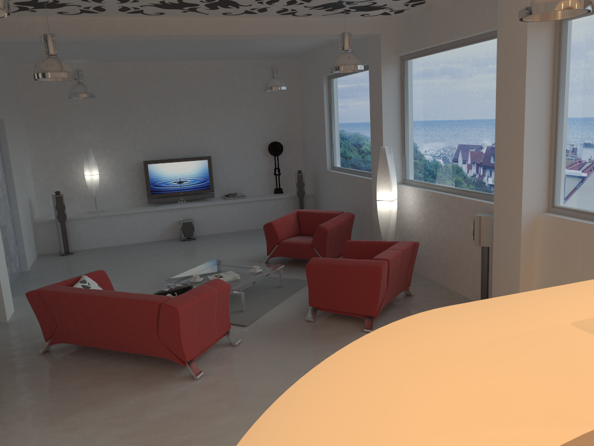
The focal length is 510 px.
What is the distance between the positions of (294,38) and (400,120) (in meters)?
1.88

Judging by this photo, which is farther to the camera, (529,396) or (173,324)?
(173,324)

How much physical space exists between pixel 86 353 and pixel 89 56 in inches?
232

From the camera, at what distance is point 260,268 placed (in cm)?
685

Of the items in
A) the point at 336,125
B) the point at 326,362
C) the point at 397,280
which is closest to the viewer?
the point at 326,362

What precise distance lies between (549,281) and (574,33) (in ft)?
7.36

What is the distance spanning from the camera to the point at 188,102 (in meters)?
10.6

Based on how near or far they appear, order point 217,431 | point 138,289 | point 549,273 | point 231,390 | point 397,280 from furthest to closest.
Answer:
point 138,289 > point 397,280 > point 549,273 > point 231,390 > point 217,431

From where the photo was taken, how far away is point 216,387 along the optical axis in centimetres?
440

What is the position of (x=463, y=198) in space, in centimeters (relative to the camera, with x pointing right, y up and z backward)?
(195, 28, -605)

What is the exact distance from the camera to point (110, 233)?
32.7 ft

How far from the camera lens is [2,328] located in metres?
6.04

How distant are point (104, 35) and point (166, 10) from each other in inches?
32.9

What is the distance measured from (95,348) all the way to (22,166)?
5.25 m

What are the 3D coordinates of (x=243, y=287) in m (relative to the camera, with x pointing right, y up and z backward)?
(-0.64, -0.76, -6.12)

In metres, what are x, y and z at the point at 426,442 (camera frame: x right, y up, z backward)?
(0.21, -0.35, -0.83)

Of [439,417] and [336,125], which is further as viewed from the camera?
[336,125]

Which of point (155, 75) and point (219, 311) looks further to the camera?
point (155, 75)

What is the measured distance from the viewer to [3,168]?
8.11 meters

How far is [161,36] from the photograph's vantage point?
20.9ft

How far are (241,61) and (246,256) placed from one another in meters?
4.50

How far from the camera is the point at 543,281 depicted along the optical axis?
196 inches

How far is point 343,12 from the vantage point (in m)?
6.50
